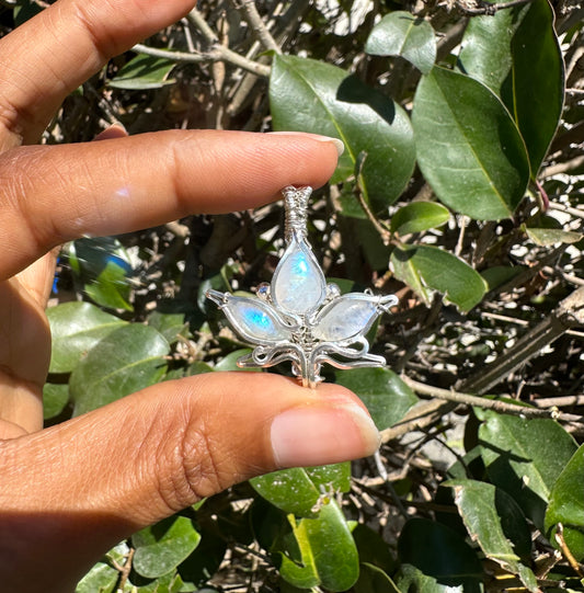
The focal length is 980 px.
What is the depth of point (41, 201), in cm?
14.3
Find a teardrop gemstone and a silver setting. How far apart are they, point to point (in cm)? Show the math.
Teardrop gemstone: at (298, 280), depth ≈ 14.6 cm
Silver setting: at (302, 310), depth ≈ 14.6 cm
Gap in the image plane ≈ 0.5 cm
Depth gap = 14.6 - 14.6 = 0.0 cm
Straight-line distance = sqrt(gap in the image plane^2 + depth gap^2) = sqrt(0.5^2 + 0.0^2) = 0.5 cm
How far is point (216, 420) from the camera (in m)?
0.136
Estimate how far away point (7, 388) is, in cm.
15.9
